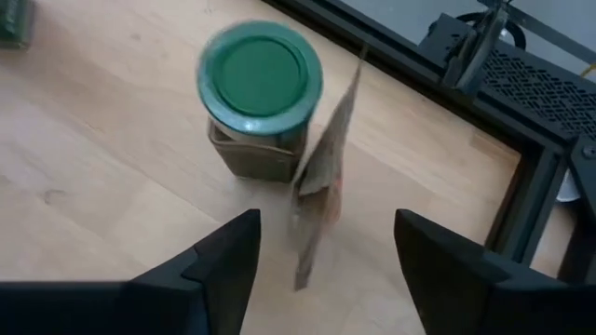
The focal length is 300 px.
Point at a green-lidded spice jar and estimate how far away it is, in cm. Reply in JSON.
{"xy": [259, 73], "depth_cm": 10.6}
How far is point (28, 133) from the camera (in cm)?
19.9
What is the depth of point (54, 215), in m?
0.19
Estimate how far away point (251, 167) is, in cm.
16.5
